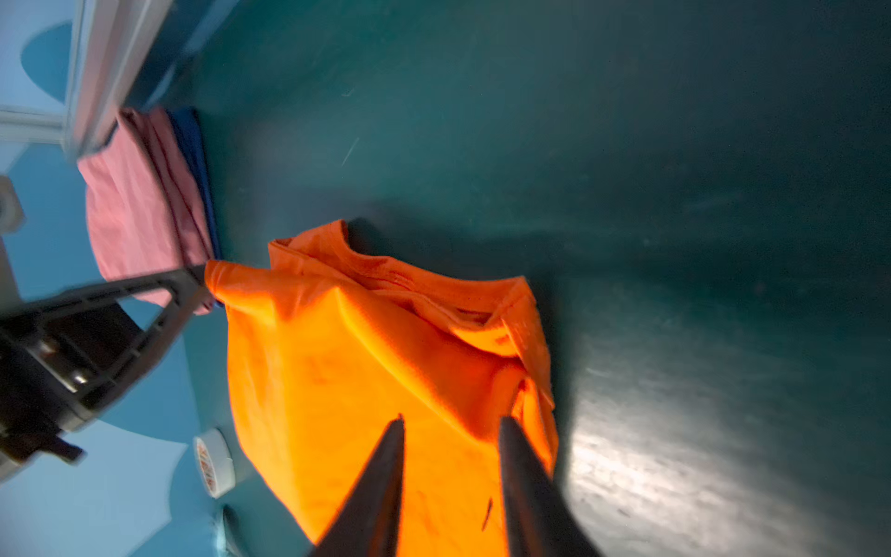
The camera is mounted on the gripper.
Question: Because of the blue t-shirt at column 193, row 144, which side of the frame is the safe lane, left or right?
Answer: right

Question: Would shoving the blue t-shirt at column 193, row 144 leftward bring it closer to the middle of the picture?
Answer: no

Question: Suppose a sheet of paper hides the photo's left half. Would most of the folded pink t-shirt at column 135, row 202 be hidden?
Answer: yes

